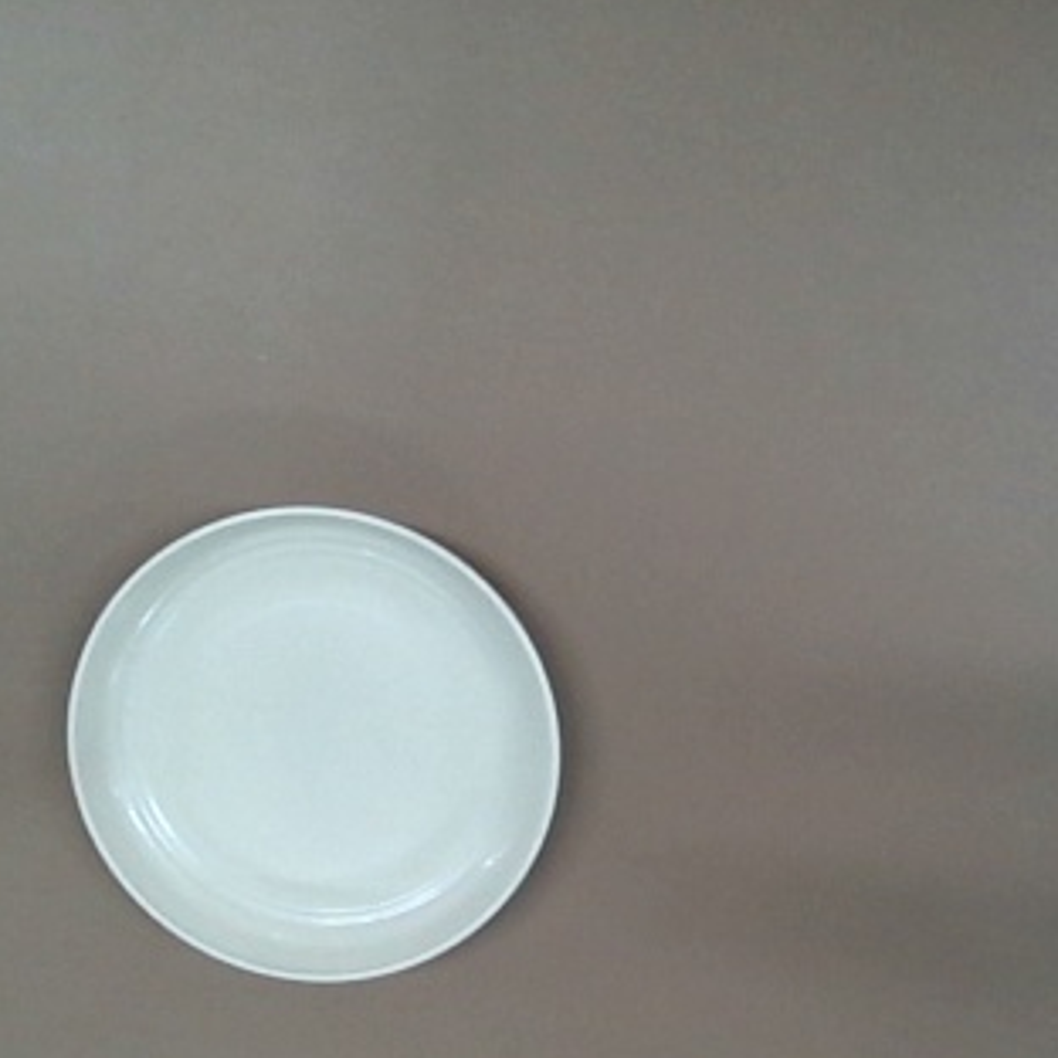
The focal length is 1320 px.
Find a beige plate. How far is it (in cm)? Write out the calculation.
Pixel: (317, 744)
Opposite edges: (69, 744), (561, 744)
Size in the image = 561 - 69 = 492 px
Physical size: about 20.0 cm
Depth = focal length * physical size / size in the image = 1320 * 20.0 / 492 = 53.7 cm
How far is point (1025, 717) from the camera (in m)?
0.54
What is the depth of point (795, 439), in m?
0.52
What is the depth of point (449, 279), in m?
0.51
